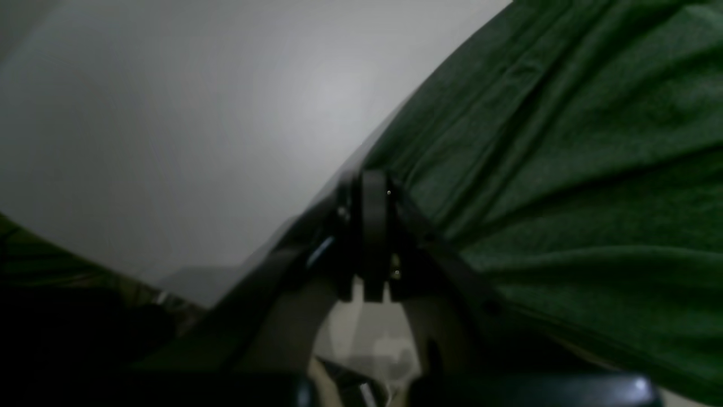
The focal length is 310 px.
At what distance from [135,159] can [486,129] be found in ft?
0.738

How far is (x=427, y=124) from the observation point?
0.171 meters

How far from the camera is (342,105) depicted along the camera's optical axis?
7.85 inches

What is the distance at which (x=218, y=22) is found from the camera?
0.691 ft

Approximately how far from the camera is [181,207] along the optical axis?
7.86 inches

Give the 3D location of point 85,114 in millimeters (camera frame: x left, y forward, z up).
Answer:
(195, 209, 64)

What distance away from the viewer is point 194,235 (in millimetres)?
198

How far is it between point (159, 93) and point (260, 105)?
0.072m

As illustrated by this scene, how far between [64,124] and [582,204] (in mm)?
337

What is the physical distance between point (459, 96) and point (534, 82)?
0.043 meters

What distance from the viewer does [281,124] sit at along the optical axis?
20.1cm

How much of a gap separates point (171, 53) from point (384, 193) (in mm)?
203

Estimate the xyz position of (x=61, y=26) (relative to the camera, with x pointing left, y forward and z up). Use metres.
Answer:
(0.223, 0.218, 0.132)

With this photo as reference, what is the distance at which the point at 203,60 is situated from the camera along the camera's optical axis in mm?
208

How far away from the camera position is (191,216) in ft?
0.653

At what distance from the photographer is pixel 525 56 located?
174mm

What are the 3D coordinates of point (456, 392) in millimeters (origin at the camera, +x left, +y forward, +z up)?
(-11, 39, -23)

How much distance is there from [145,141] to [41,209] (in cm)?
8.5
